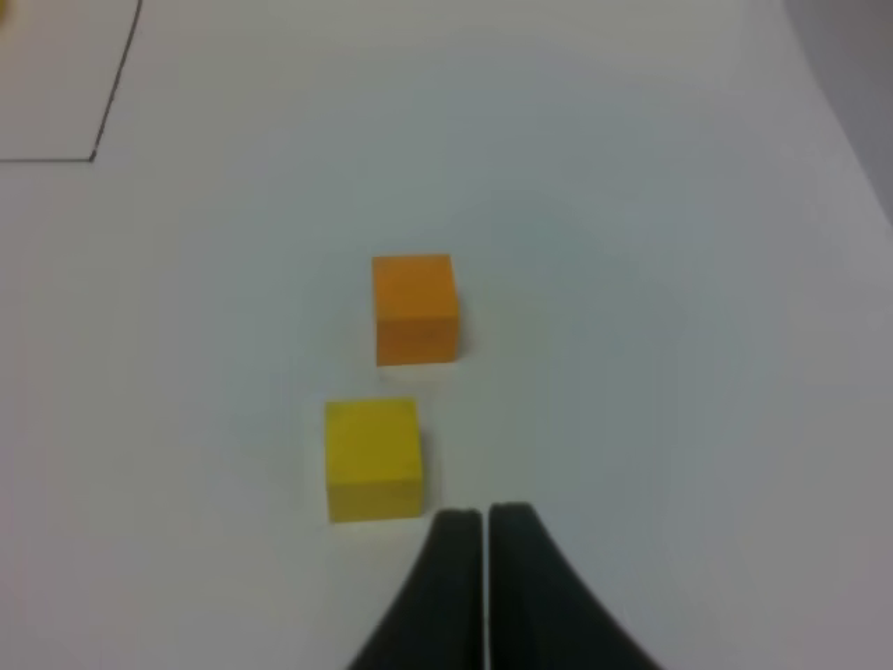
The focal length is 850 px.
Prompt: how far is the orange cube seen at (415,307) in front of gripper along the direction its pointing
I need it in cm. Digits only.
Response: 28.5

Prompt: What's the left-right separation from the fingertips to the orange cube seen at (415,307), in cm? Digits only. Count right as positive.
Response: -1.0

